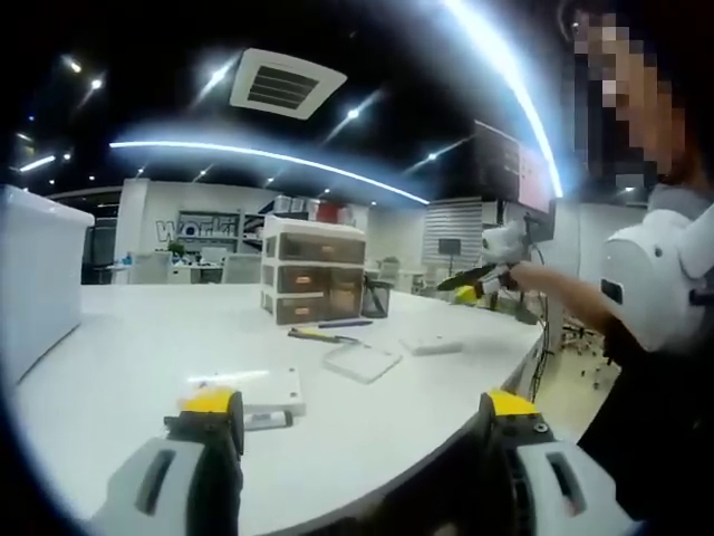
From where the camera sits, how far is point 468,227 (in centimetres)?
439.2

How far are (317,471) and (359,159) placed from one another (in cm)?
412.0

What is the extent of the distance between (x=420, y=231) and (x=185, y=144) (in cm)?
495.0

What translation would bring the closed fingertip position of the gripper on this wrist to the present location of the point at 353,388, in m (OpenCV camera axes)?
(-0.008, 0.083, 0.155)

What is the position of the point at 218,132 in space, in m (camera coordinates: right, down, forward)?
(-2.070, -2.184, 2.401)

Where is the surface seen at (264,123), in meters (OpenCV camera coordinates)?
(-1.287, -2.138, 2.413)

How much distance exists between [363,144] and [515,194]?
284.3 centimetres

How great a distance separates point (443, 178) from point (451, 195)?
2.832 feet

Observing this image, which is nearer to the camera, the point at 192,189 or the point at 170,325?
the point at 170,325

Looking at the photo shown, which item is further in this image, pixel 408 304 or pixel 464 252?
pixel 464 252

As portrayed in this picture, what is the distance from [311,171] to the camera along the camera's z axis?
430.5 cm

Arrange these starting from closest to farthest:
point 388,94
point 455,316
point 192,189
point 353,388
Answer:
point 353,388 < point 455,316 < point 388,94 < point 192,189

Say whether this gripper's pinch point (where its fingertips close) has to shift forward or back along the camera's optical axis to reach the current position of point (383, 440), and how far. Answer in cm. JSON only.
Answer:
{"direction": "forward", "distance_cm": 5.8}

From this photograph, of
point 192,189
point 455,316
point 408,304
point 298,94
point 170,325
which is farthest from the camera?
point 192,189

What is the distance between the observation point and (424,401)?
0.827 ft

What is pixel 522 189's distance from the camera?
0.884 meters

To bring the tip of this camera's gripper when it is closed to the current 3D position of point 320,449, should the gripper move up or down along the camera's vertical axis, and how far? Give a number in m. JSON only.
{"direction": "down", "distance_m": 0.092}

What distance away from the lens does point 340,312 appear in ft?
1.920

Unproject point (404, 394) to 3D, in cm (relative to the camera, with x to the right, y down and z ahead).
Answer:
(5.4, 13.9, 26.8)

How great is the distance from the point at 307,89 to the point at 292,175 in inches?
122.06

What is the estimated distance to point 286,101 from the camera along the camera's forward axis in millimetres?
1738

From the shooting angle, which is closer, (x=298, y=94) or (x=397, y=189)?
(x=298, y=94)

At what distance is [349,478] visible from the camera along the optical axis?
0.436 ft

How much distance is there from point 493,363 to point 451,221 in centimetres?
480.7

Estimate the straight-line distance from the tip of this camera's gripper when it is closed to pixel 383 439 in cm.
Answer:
11.4

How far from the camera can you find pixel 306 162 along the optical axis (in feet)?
11.660

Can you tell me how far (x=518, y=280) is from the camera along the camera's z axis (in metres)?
0.382
